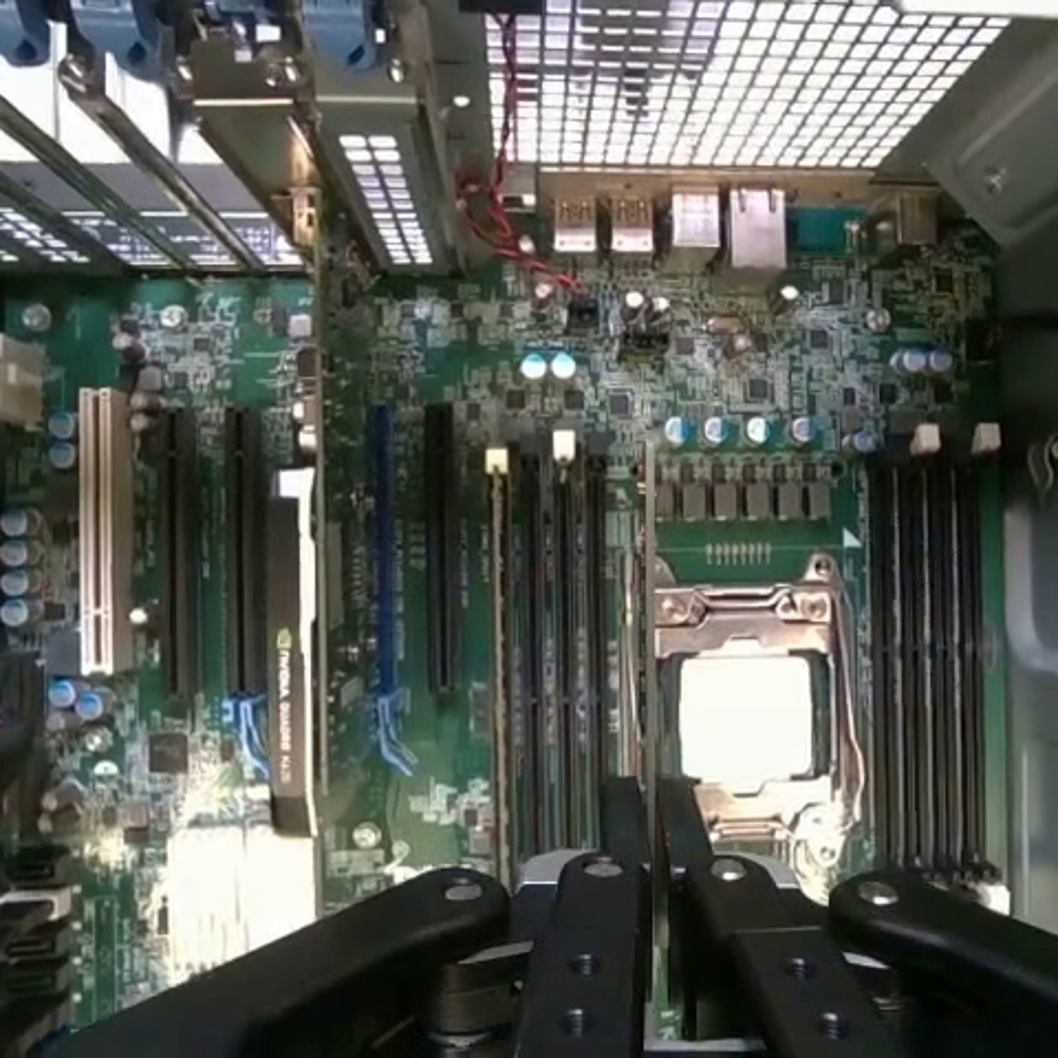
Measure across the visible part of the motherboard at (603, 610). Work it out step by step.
True size ≈ 31.8 cm
Opposite edges: (11, 646), (999, 586)
Size in pixels = √((999 - 11)² + (646 - 586)²) = 990 px
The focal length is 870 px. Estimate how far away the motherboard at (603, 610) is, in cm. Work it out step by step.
Distance from the camera = focal length × true size / size in pixels = 870 × 31.8 / 990 = 27.9 cm
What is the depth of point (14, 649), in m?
0.266
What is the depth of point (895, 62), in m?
0.193
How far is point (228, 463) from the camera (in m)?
0.266
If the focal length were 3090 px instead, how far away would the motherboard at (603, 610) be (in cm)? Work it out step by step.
Distance from the camera = focal length × true size / size in pixels = 3090 × 31.8 / 990 = 99.3 cm
